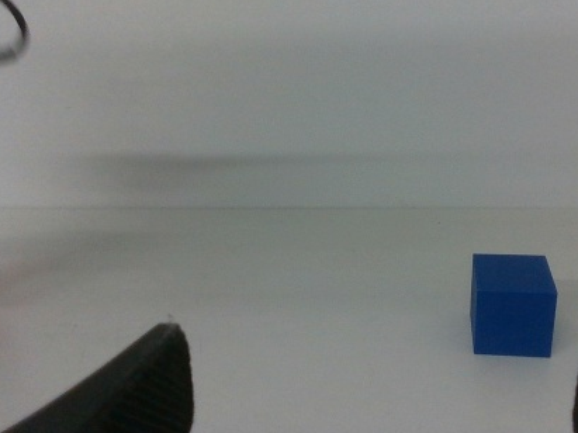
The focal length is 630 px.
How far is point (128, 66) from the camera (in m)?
0.628
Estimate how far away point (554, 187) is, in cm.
64.2
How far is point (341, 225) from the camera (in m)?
0.628
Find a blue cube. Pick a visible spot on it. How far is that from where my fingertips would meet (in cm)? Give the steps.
Where the fingertips would meet: at (380, 377), depth ≈ 11.9 cm
Blue cube: at (514, 305), depth ≈ 41.0 cm
Forward = object depth - fingertip depth = 41.0 - 11.9 = 29.1 cm
Right of the fingertips ≈ 10.4 cm
Down from the fingertips ≈ 3.2 cm
Total distance = √(forward² + right² + down²) = √(29.1² + 10.4² + 3.2²) = 31.1 cm
